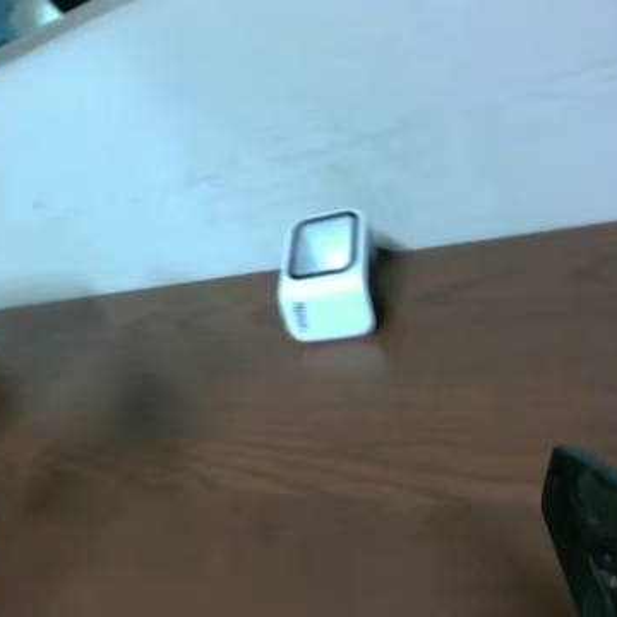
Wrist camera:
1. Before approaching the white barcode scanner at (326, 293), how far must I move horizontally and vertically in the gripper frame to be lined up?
right: 6.9 cm / down: 12.9 cm
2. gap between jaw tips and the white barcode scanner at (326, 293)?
approx. 42.1 cm
